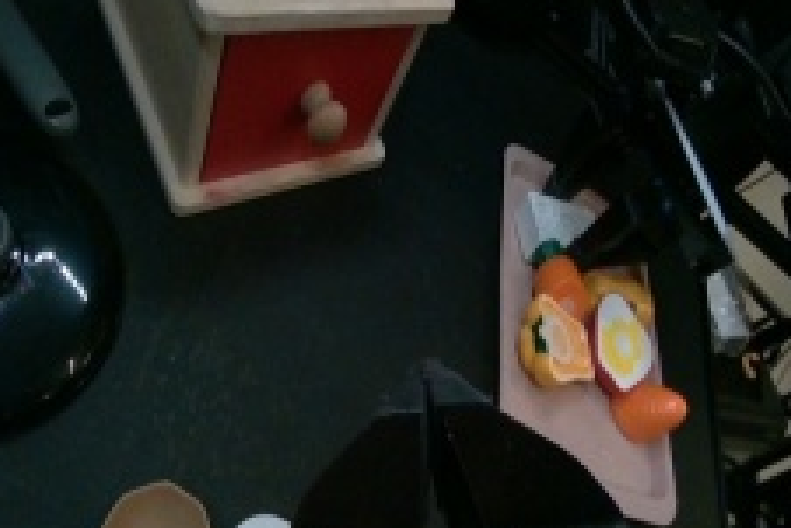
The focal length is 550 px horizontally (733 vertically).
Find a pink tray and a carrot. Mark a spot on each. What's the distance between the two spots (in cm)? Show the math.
Pink tray: pixel (572, 417), depth ≈ 36.6 cm
Carrot: pixel (645, 414), depth ≈ 37.6 cm
Difference across the image ≈ 5.4 cm
Depth difference = 37.6 - 36.6 = 1.0 cm
Straight-line distance = sqrt(difference across the image^2 + depth difference^2) = sqrt(5.4^2 + 1.0^2) = 5.5 cm
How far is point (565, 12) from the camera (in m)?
0.58
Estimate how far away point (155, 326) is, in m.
0.26
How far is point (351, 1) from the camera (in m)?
0.26
